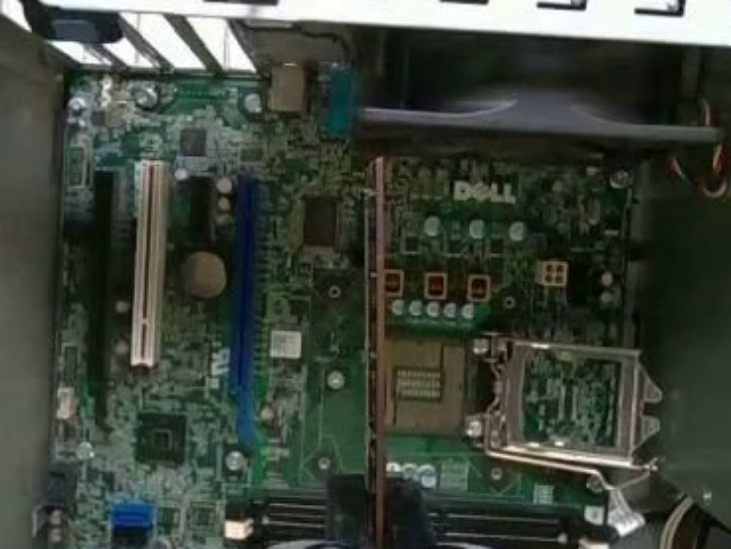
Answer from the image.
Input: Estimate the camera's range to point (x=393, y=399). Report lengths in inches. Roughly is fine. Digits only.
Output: 13
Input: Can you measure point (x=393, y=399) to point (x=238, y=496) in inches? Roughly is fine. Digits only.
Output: 3
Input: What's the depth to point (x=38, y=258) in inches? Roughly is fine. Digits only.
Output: 13
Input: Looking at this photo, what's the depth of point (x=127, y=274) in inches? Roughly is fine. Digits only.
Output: 13
